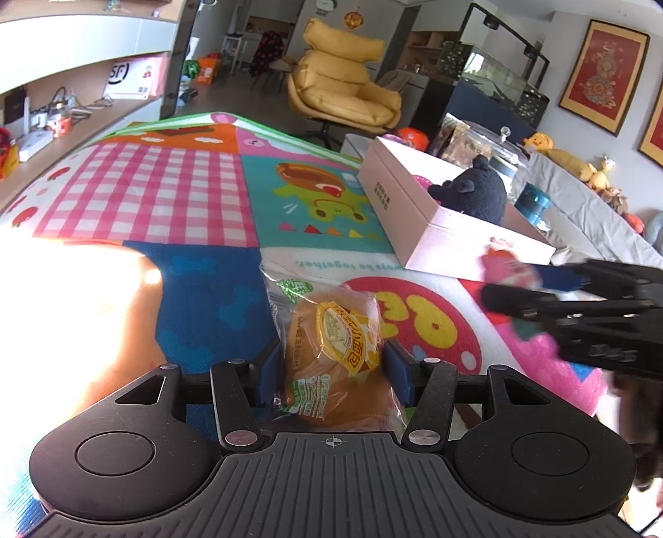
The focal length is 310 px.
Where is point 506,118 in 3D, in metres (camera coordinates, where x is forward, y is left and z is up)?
(1.986, -1.414, 1.243)

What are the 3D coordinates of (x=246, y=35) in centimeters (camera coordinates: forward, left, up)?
(398.0, 144.0, 401.7)

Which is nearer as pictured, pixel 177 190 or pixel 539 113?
pixel 177 190

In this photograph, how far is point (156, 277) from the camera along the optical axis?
0.581 ft

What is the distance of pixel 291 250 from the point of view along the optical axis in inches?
9.58

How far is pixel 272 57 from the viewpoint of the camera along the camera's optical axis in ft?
10.117

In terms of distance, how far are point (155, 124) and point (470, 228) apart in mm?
438

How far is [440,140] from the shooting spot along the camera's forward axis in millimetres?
929

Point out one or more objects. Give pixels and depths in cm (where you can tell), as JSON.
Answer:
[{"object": "colourful patchwork play mat", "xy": [165, 194], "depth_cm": 24.5}, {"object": "clear-wrapped golden bread bun", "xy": [335, 351]}]

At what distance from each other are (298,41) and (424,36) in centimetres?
192.0

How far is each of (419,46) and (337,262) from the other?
16.007 ft

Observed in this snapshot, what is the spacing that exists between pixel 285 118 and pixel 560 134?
242.4cm

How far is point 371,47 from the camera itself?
1.907 meters

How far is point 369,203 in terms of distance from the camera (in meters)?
0.363

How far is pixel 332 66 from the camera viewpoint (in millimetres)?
1905

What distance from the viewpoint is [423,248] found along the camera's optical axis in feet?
0.863

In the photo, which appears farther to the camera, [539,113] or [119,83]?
[539,113]

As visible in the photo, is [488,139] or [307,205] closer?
[307,205]
